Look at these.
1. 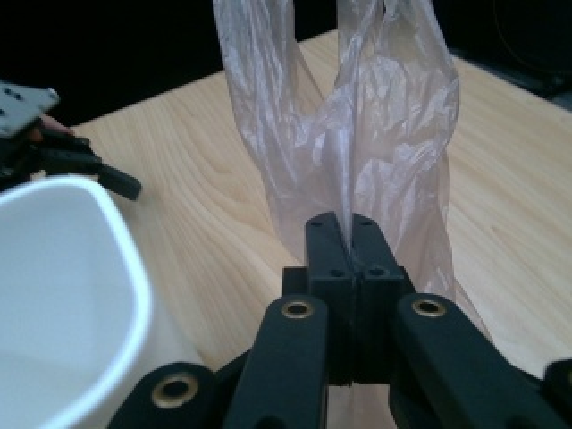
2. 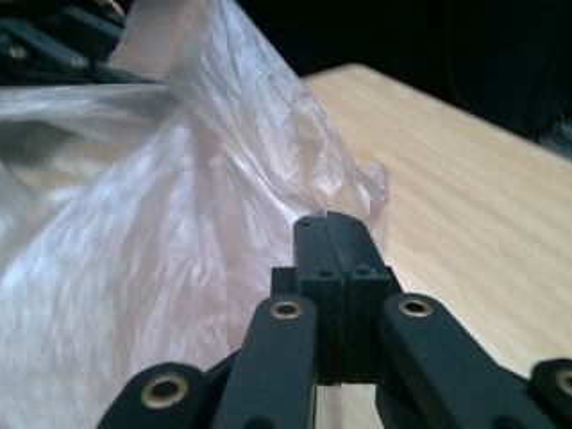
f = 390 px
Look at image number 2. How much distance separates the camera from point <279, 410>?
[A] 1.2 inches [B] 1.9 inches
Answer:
[B] 1.9 inches
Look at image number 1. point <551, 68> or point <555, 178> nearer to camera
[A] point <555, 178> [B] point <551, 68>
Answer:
[A] point <555, 178>
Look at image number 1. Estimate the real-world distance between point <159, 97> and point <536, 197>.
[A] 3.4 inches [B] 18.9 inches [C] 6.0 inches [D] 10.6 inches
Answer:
[B] 18.9 inches
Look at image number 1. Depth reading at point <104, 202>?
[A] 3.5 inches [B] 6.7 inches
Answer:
[B] 6.7 inches
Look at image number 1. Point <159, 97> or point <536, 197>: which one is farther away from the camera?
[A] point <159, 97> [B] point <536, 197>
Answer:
[A] point <159, 97>
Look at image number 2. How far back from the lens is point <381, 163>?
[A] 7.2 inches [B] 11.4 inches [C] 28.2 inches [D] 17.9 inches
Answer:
[D] 17.9 inches
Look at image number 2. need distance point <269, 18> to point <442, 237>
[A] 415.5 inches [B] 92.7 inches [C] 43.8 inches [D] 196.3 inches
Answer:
[C] 43.8 inches
